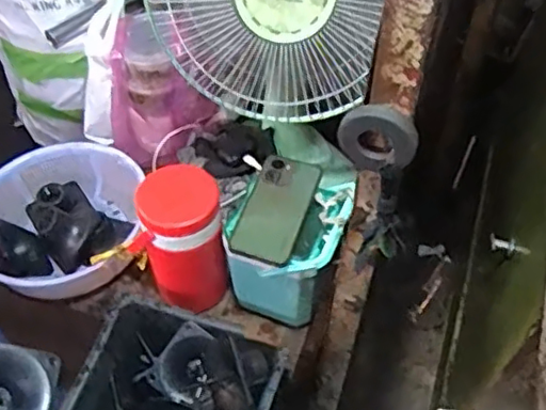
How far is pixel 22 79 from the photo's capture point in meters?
1.42

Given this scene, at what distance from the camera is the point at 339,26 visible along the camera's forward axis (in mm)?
768

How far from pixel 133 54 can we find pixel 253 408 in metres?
0.54

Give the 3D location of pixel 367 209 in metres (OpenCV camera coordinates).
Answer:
(0.096, 0.005, 0.668)

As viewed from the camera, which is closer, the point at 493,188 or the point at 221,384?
the point at 221,384

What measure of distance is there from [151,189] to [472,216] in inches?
34.97

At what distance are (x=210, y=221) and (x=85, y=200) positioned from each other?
37.1 centimetres

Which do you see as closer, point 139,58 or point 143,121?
point 139,58

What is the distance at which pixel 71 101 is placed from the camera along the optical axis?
1.45 metres

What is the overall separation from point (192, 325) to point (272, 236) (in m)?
0.16

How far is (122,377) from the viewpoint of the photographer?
87.7 centimetres

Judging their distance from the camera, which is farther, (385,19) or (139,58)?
(139,58)

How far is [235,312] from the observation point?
3.169 feet

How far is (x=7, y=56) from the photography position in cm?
138.3

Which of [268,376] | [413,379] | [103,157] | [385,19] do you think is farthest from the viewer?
[413,379]

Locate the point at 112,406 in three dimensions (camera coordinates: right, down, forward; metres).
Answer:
(-0.213, 0.267, 0.869)

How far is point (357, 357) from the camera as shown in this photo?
58.12 inches

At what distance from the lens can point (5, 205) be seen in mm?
1068

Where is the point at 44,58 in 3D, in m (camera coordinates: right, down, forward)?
(-0.478, -0.306, 1.367)

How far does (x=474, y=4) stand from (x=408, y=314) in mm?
654

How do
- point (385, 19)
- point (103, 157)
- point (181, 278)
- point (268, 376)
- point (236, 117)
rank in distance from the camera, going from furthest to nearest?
point (236, 117), point (103, 157), point (181, 278), point (268, 376), point (385, 19)

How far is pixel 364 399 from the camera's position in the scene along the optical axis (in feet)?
4.41

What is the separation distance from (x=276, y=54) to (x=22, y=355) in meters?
0.44
